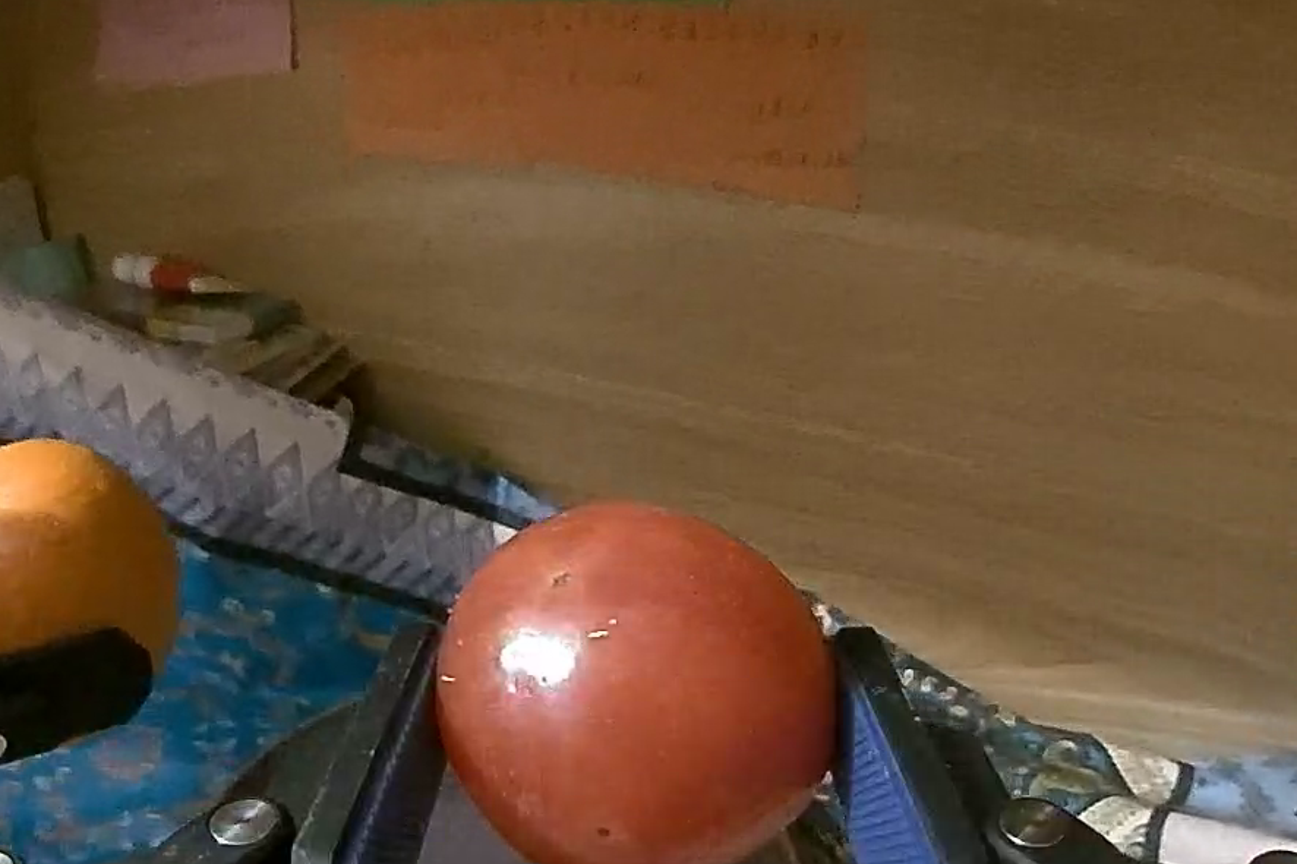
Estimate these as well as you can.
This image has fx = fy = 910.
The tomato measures 4 cm across.
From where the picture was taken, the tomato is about 9 cm away.
